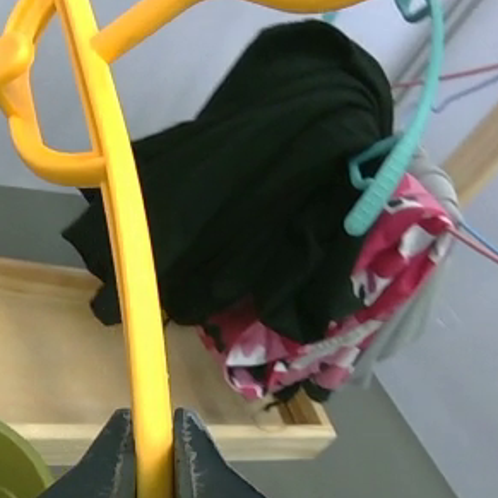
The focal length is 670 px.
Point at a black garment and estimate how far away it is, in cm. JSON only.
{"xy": [249, 190], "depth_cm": 51.2}
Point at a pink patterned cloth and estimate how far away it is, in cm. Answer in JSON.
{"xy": [408, 238], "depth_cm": 56.3}
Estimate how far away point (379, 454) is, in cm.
91.8
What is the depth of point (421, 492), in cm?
90.6
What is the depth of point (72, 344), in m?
0.780
